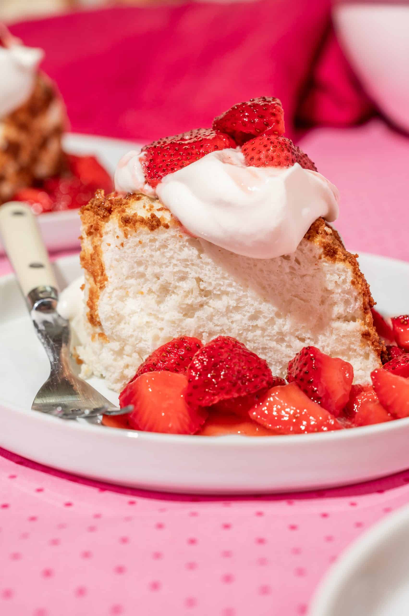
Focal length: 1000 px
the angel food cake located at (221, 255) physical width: 9 centimeters
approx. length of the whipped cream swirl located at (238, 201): 7 centimeters
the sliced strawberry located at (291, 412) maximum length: 3 centimeters
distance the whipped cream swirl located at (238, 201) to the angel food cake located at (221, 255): 3 centimeters
